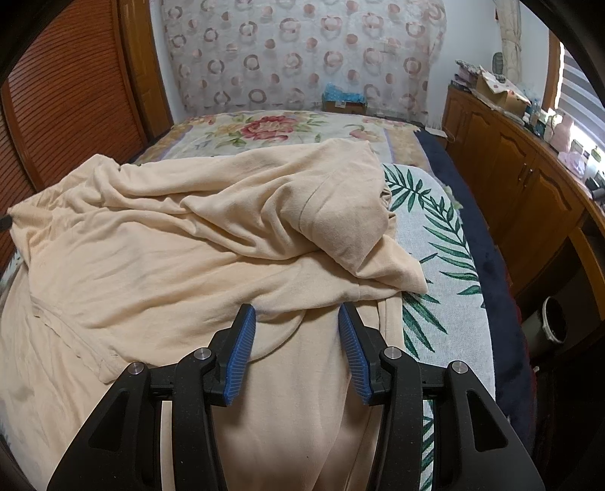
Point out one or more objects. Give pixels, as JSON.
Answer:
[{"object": "dark bin", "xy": [554, 319]}, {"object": "wooden sideboard", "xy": [529, 181]}]

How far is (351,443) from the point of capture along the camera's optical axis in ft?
0.26

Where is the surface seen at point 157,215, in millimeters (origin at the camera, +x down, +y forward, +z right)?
(-30, 177, -120)

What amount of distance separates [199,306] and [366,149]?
16.2 centimetres

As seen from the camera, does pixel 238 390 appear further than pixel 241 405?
No

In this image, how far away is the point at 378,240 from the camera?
5.02 inches

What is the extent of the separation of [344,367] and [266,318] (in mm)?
49

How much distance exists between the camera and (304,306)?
0.12 meters

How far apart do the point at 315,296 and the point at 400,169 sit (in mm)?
181

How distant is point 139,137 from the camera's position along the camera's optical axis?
0.98 meters

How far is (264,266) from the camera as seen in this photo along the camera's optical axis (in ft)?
0.48

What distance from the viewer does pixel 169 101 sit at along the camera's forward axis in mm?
1638

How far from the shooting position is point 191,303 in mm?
133

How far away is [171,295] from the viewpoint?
0.13 m

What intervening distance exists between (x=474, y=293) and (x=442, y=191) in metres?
0.12

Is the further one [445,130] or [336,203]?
[445,130]

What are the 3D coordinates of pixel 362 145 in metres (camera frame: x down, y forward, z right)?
(-0.084, 0.167, 0.053)

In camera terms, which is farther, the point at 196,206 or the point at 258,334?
the point at 196,206
